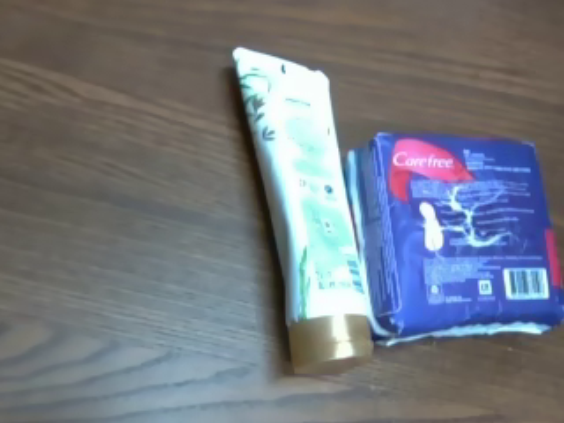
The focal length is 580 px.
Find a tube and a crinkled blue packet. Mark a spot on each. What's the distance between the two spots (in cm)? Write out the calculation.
Tube: at (286, 101), depth ~ 36.4 cm
Crinkled blue packet: at (455, 237), depth ~ 34.1 cm
Difference across the image ~ 13.4 cm
Depth difference = 36.4 - 34.1 = 2.3 cm
Distance = sqrt(difference across the image**2 + depth difference**2) = sqrt(13.4**2 + 2.3**2) = 13.6 cm
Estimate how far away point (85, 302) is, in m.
0.331
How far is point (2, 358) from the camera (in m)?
0.312
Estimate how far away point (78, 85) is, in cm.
36.2
